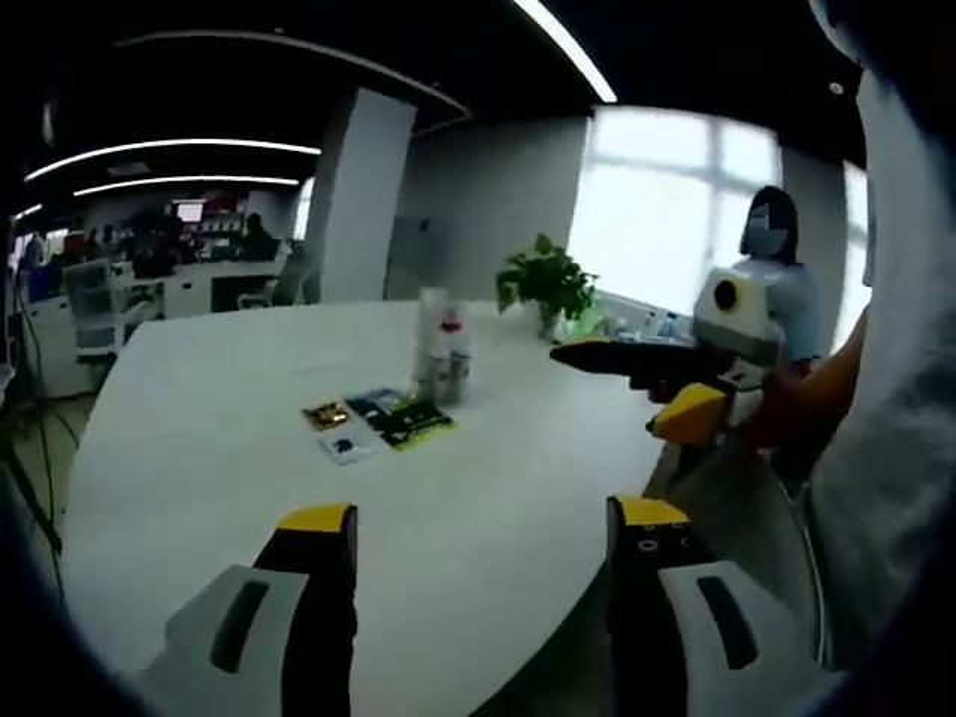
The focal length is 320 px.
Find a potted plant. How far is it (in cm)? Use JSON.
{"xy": [542, 275], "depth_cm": 113.0}
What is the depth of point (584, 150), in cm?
223.1
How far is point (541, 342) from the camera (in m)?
1.07
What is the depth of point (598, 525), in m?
0.30
